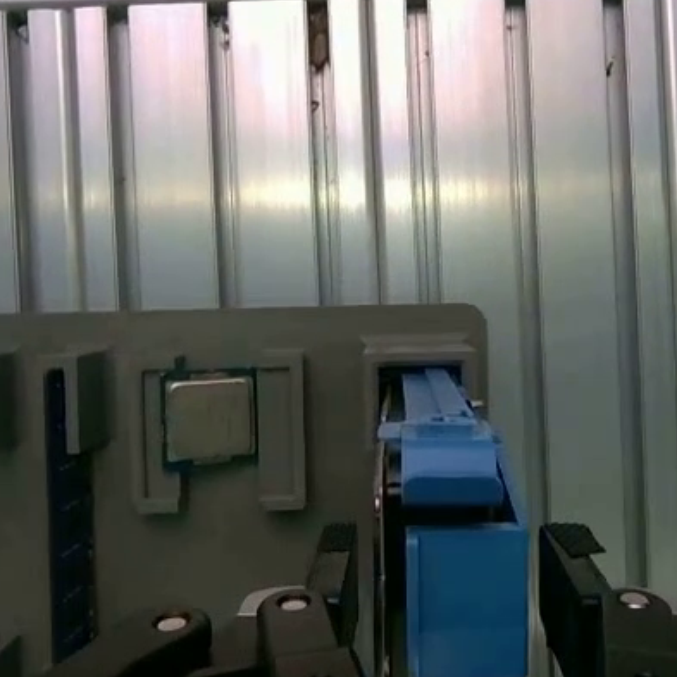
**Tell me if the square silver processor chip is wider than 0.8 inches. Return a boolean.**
True

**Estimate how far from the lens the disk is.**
4.7 inches

